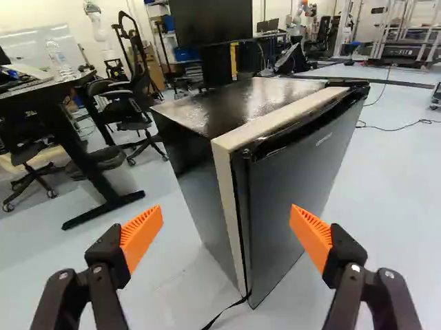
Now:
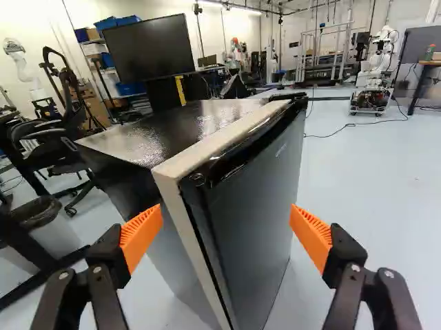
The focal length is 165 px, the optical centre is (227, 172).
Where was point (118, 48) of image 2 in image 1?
[179, 10]
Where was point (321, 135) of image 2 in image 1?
[384, 128]
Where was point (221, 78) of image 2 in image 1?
[279, 47]
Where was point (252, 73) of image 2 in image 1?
[317, 42]
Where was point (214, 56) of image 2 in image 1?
[276, 19]
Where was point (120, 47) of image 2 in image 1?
[182, 9]
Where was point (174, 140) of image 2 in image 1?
[229, 116]
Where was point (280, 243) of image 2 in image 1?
hidden
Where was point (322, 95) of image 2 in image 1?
[400, 78]
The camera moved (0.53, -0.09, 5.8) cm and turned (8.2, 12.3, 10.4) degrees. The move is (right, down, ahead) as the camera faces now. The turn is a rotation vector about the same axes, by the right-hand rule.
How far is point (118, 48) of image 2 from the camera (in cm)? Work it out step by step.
In image 1: (179, 10)
Lens distortion: too large to triangulate
Estimated depth ~ 249.7 cm
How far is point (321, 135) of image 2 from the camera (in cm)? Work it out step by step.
In image 1: (384, 128)
Lens distortion: small
With the camera's turn undone = (384, 128) rotated by (-8.2, -12.3, -10.4) degrees = (317, 137)
Shift in x = 317 - 321 = -4 px, too small to triangulate
Estimated depth ~ 219.9 cm
